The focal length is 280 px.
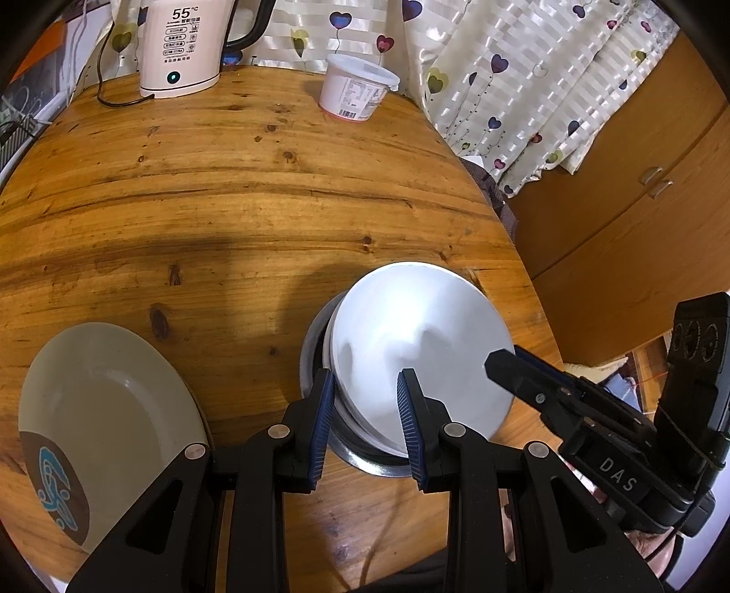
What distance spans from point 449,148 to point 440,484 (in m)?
0.553

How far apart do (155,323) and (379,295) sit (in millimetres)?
155

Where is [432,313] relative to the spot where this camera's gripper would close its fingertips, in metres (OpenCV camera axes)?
(0.044, -0.030, 0.043)

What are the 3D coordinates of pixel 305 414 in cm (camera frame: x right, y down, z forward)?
(-1.9, 3.6, 8.8)

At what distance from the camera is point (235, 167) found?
241 mm

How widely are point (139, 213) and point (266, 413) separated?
20.4 centimetres

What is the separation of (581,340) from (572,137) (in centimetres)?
69.8

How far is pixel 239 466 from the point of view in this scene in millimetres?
61

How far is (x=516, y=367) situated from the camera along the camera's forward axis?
0.128 metres

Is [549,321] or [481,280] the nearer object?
[481,280]

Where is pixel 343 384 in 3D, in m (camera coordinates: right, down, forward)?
(-0.008, 0.035, 0.122)

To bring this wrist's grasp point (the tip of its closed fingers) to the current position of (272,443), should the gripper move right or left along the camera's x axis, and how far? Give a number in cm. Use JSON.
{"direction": "left", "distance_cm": 2.6}

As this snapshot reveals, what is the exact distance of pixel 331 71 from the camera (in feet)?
0.972

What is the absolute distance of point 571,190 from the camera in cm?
71.3

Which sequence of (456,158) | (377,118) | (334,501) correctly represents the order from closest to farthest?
(334,501) < (377,118) < (456,158)

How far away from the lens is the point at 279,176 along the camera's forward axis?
0.257 meters

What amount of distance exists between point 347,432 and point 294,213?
0.193 m

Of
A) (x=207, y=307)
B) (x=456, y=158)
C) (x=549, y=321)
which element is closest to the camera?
(x=207, y=307)

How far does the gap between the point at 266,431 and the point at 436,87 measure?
793mm

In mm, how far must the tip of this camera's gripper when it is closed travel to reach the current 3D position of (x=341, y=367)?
11

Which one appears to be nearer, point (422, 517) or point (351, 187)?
point (422, 517)

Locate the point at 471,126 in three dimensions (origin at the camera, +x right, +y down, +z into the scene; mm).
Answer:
(355, -585, 728)

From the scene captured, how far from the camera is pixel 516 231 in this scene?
0.955 meters

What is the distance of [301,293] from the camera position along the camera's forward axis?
21.3 centimetres

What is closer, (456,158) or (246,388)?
(246,388)

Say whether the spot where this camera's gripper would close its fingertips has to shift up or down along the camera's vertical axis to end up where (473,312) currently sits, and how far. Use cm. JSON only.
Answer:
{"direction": "up", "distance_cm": 3.0}

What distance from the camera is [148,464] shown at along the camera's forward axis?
0.108 meters
